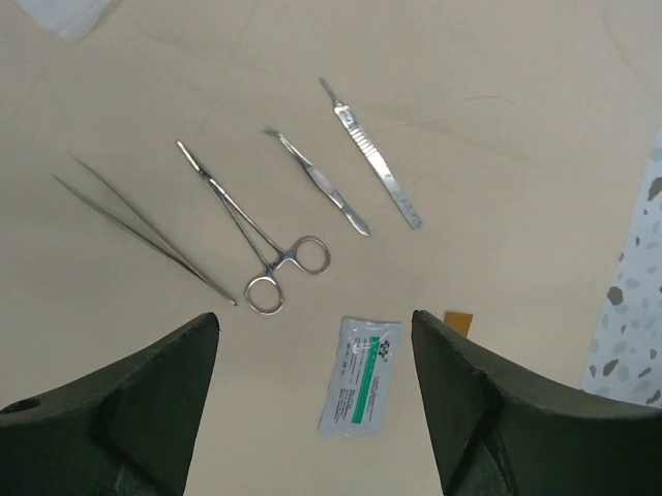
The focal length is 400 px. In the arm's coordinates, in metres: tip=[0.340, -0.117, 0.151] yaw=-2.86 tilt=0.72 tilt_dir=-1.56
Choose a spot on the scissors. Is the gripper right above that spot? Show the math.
Scissors: pixel (286, 255)
Where the gripper would land: (276, 257)
Offset right in the picture ≈ 0.006 m
Offset up in the picture ≈ 0.001 m
Picture right, in the arm's axes = (cos(yaw), sin(yaw)) = (cos(-2.86), sin(-2.86)) = (-0.961, -0.278)
Picture up, in the arm's axes = (-sin(yaw), cos(yaw)) = (0.278, -0.961)
Move = offset right * picture right + offset up * picture up = 0.006 * (-0.961, -0.278) + 0.001 * (0.278, -0.961) = (-0.005, -0.003) m
Goal = tip + move = (0.340, -0.117) + (-0.005, -0.003) = (0.335, -0.120) m
Length of the move = sqrt((-0.005)^2 + (-0.003)^2) = 0.006 m
Lined up (within 0.02 m)? 0.006 < 0.02, so yes
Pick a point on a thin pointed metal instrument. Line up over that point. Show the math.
Thin pointed metal instrument: pixel (348, 119)
Where the gripper would land: (276, 257)
Offset right in the picture ≈ 0.048 m
Offset up in the picture ≈ 0.094 m
Picture right, in the arm's axes = (cos(yaw), sin(yaw)) = (cos(-2.86), sin(-2.86)) = (-0.961, -0.278)
Picture up, in the arm's axes = (-sin(yaw), cos(yaw)) = (0.278, -0.961)
Move = offset right * picture right + offset up * picture up = 0.048 * (-0.961, -0.278) + 0.094 * (0.278, -0.961) = (-0.020, -0.104) m
Goal = tip + move = (0.340, -0.117) + (-0.020, -0.104) = (0.320, -0.221) m
Length of the move = sqrt((-0.020)^2 + (-0.104)^2) = 0.106 m
Lined up to begin with (within 0.02 m)? 0.106 >= 0.02, so no
